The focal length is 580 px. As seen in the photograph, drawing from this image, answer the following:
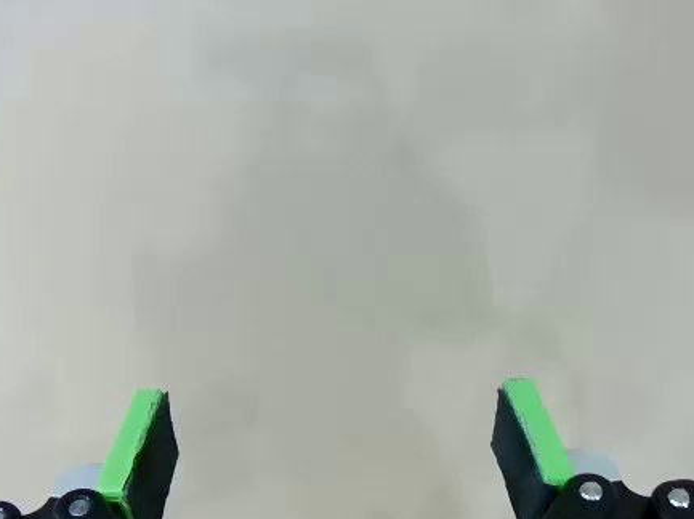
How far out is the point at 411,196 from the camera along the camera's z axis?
0.843ft

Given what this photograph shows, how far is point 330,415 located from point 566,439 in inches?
4.20

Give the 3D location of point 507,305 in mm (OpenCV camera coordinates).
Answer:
(70, 20, 249)

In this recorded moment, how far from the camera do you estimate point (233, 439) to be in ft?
0.84

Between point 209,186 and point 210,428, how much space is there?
0.369ft

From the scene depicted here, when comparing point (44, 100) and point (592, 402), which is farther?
point (44, 100)

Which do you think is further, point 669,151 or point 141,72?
point 141,72

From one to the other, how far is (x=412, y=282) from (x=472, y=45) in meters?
0.12

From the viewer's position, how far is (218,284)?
0.26 m

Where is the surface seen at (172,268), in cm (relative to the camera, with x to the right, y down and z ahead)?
(-8.2, 0.4, 26.5)

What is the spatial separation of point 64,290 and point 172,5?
0.519 feet

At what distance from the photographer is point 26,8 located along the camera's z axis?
28.8 cm

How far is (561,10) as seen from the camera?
0.26 meters

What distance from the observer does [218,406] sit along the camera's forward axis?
257 mm

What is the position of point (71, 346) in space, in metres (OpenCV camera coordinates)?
(-0.137, 0.044, 0.266)

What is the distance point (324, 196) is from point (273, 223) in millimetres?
26

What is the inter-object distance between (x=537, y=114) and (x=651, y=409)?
147 mm

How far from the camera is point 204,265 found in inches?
10.36

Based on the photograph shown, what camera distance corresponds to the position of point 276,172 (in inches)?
10.38

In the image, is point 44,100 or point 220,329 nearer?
point 220,329

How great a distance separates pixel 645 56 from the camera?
25.2 cm
